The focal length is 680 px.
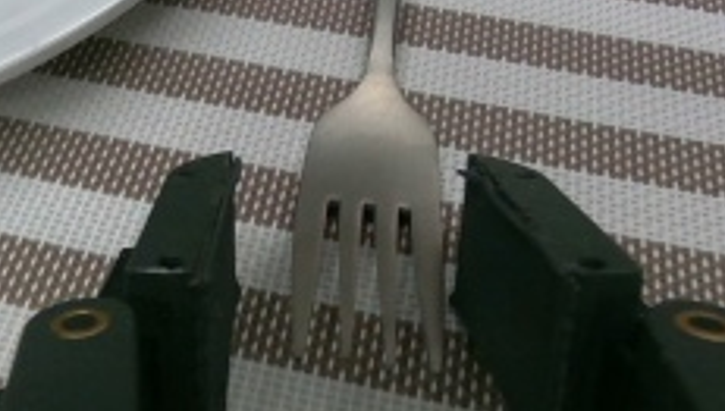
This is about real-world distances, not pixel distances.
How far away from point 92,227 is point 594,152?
90 millimetres

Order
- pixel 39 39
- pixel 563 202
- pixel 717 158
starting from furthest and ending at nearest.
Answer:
pixel 717 158 → pixel 39 39 → pixel 563 202

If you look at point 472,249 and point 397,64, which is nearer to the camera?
point 472,249

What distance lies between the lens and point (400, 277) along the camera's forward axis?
100mm

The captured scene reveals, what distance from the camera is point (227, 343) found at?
0.285 ft

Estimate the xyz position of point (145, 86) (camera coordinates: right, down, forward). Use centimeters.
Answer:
(-4.2, -2.3, 12.6)

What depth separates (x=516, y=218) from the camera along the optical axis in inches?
3.17

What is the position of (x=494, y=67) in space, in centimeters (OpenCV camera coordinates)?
(2.5, -2.7, 13.6)

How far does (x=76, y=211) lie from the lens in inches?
4.45

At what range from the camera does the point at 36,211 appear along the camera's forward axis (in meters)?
0.112

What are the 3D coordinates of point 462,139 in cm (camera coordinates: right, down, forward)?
(1.8, -1.2, 12.7)

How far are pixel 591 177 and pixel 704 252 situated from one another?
0.021 metres

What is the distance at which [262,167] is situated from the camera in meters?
0.120

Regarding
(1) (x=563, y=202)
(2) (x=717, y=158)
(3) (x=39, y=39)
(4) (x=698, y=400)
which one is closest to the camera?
(4) (x=698, y=400)

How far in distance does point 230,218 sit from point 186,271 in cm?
2.1

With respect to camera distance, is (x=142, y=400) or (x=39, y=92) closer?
(x=142, y=400)

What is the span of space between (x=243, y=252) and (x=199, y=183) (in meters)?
0.020

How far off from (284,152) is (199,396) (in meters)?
0.059

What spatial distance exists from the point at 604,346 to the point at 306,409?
0.047 meters

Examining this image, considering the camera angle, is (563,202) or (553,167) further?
(553,167)

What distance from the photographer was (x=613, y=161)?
5.03 inches

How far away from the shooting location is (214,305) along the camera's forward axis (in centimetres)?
7.5

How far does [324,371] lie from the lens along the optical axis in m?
0.105
